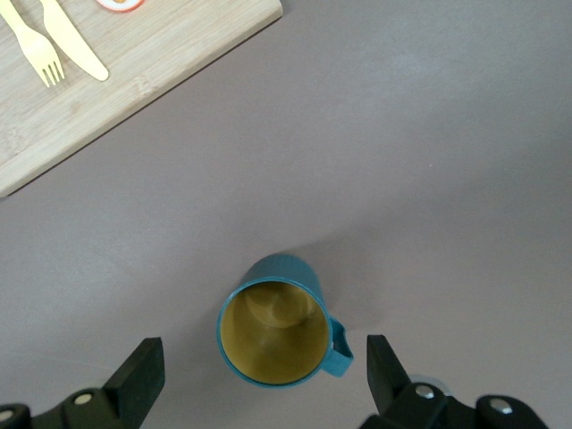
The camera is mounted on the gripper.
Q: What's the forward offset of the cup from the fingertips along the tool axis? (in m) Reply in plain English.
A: 0.15 metres more.
